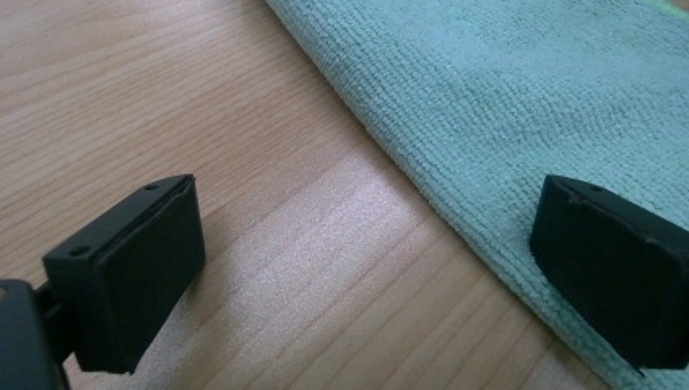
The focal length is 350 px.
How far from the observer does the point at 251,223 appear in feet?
0.326

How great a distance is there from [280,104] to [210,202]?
0.039 metres

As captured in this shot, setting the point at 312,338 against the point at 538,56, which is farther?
the point at 538,56

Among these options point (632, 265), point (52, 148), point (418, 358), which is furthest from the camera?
point (52, 148)

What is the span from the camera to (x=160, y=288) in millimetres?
68

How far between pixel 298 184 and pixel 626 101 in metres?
0.107

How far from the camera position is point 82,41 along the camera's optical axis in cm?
12.6

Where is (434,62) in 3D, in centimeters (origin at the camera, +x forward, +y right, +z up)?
(10.5, 2.8, 3.9)

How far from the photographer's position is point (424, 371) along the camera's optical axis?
3.35 inches

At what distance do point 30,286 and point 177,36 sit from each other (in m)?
0.103

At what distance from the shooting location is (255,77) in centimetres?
12.1

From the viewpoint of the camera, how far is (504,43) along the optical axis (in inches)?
4.72

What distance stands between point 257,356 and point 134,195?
0.155 ft

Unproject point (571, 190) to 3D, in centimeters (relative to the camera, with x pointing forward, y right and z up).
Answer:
(7.7, 5.0, 0.1)

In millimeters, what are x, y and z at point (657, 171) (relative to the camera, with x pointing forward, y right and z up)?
(102, 92, 7)

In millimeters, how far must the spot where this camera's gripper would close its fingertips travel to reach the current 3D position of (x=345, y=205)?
15

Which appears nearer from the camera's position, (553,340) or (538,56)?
(553,340)

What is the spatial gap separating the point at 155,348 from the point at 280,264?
1.42 inches

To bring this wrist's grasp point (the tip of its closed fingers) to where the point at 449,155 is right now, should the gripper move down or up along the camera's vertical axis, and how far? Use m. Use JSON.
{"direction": "up", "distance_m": 0.018}

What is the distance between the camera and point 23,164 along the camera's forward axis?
105 mm

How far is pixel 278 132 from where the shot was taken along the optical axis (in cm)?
11.2

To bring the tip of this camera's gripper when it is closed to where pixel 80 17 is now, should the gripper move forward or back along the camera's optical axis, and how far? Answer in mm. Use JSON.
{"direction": "forward", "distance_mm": 18}

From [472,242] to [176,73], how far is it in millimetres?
110

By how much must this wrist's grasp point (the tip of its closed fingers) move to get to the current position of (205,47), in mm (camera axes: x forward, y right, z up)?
(13, -60, 59)

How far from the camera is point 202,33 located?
129 millimetres

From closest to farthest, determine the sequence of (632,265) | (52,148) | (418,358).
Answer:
(632,265)
(418,358)
(52,148)

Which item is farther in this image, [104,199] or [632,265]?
[104,199]
